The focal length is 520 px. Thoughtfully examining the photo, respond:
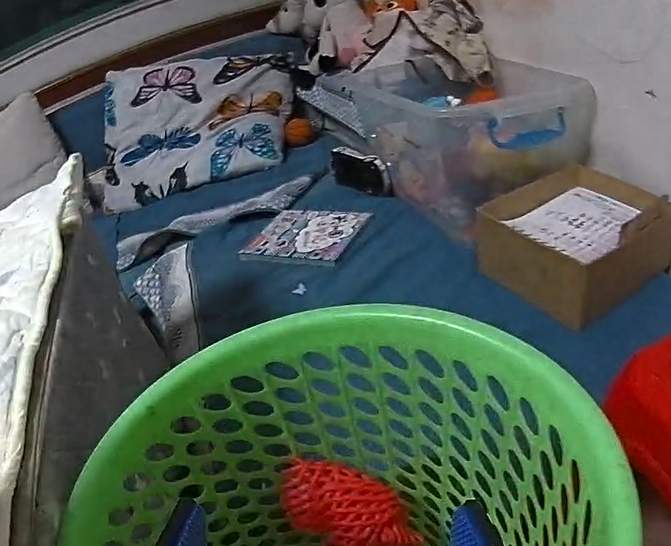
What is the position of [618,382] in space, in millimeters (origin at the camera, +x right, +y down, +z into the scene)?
(287, 99, 462)

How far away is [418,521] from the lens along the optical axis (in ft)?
1.216

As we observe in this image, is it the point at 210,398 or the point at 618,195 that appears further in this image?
the point at 618,195

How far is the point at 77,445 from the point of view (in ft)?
0.905

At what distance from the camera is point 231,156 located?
1410mm

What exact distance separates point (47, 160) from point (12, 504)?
1.510m

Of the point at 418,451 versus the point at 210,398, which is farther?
the point at 418,451

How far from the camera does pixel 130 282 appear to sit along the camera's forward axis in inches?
40.72

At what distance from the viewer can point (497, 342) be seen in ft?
0.859

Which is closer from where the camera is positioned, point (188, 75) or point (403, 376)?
point (403, 376)

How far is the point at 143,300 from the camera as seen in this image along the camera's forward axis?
955 mm

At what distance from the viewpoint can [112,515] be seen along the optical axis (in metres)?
0.234

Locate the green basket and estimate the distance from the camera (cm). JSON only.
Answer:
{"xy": [492, 349], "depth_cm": 26.3}

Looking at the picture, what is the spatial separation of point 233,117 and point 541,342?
1157 mm

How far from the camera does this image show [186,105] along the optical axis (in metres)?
1.471

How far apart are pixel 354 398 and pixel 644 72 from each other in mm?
687

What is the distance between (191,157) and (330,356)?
4.103 ft

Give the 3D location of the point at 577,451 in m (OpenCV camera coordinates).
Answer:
(0.113, 0.078, 0.211)
